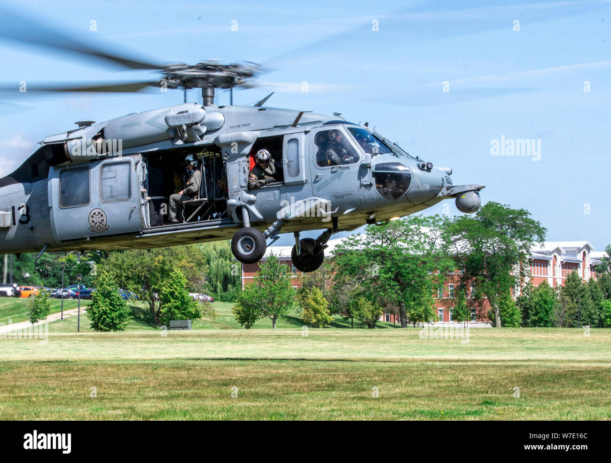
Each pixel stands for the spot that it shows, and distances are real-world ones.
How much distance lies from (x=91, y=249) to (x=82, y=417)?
622 centimetres

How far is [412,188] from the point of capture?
16281 millimetres

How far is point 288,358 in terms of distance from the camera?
29672 millimetres

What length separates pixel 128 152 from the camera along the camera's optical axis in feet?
59.6

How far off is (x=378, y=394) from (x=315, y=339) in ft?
105

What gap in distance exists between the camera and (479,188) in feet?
54.0

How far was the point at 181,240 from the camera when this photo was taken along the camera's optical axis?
60.4 feet

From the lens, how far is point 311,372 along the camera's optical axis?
22875mm

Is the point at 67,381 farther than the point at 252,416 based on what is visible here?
Yes

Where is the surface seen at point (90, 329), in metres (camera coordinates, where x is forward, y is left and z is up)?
(67.75, 18.70, -8.50)

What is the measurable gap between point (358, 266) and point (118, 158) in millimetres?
60415

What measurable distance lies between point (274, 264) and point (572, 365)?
40303 millimetres

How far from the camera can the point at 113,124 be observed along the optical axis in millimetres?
18406

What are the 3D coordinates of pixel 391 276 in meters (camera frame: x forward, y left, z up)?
(78.44, -8.68, -4.49)

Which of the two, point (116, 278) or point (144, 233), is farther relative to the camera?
point (116, 278)

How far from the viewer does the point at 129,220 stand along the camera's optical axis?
18.0m

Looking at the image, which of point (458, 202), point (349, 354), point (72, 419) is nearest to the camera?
point (72, 419)

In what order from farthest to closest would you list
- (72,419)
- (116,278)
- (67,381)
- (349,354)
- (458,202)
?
(116,278), (349,354), (67,381), (458,202), (72,419)

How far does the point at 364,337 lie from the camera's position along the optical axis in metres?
52.1

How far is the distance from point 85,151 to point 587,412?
12302 mm

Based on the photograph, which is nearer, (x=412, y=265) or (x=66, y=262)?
(x=66, y=262)

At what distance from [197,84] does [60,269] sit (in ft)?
22.6

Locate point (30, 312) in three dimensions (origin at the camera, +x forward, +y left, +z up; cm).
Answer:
(1728, 609, -179)
